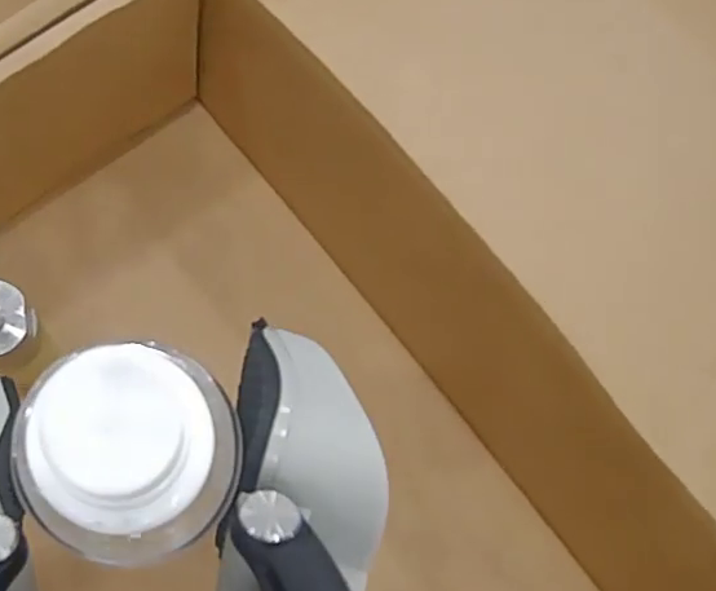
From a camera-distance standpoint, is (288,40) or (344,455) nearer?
(344,455)

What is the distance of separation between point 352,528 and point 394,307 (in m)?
0.141

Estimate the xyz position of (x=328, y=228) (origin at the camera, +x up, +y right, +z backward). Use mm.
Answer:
(25, -12, -238)

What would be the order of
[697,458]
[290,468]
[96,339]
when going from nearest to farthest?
1. [290,468]
2. [697,458]
3. [96,339]

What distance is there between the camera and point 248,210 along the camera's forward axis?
24.7cm

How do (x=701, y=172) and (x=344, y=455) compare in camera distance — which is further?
(x=701, y=172)

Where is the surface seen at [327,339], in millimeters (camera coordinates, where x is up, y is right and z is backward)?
(-15, -12, -238)

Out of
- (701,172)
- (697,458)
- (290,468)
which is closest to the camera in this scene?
(290,468)

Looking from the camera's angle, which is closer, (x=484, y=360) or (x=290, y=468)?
(x=290, y=468)

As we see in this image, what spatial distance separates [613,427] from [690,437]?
0.019 m

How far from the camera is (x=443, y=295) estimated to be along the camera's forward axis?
0.213 m

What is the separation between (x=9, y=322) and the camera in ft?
0.546

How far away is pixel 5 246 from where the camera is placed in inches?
8.56

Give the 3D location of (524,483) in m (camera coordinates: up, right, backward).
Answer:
(-0.064, 0.056, -0.233)

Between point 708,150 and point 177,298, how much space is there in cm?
18.8

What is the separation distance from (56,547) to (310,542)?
150 mm

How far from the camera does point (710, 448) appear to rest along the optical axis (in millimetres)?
189

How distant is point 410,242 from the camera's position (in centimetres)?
21.1

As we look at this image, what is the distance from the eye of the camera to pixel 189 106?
0.253 m

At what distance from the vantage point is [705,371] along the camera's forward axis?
201 mm

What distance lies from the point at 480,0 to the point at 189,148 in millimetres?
112

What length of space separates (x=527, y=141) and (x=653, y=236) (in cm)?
4.7

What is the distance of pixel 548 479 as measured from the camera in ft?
0.729
